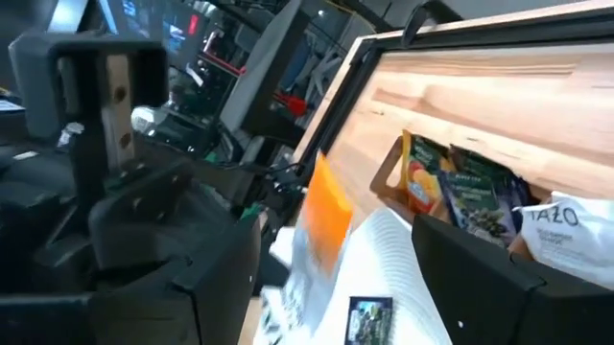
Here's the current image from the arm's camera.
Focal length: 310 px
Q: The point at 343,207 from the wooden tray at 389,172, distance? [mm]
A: 255 millimeters.
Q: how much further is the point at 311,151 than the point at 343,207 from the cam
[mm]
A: 593 millimeters.
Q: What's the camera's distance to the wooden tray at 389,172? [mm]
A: 343 millimeters.
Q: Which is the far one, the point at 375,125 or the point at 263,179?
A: The point at 263,179.
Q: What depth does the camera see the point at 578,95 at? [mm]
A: 258 millimeters.
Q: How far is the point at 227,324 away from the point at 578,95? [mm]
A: 322 millimeters.
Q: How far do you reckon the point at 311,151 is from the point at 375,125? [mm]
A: 203 millimeters.
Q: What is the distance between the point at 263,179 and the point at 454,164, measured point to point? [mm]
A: 439 millimeters.
